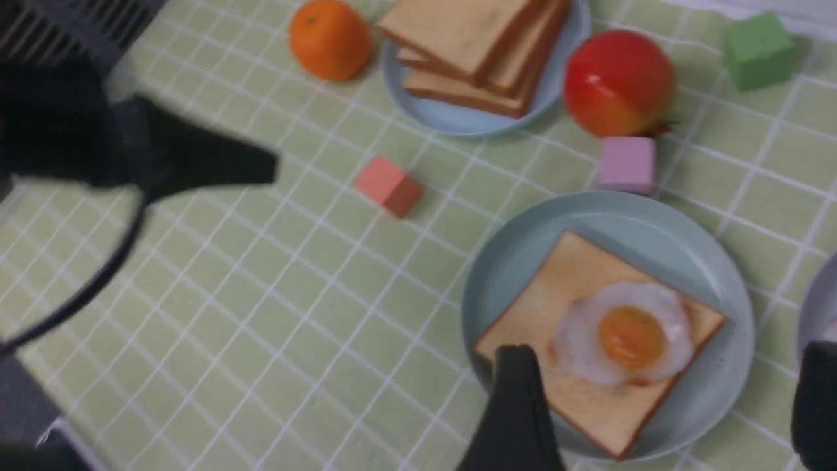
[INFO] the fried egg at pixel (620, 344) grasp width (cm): 8.3
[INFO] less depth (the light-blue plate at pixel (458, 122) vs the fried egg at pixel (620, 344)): fried egg
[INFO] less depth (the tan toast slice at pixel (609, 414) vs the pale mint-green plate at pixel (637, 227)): tan toast slice
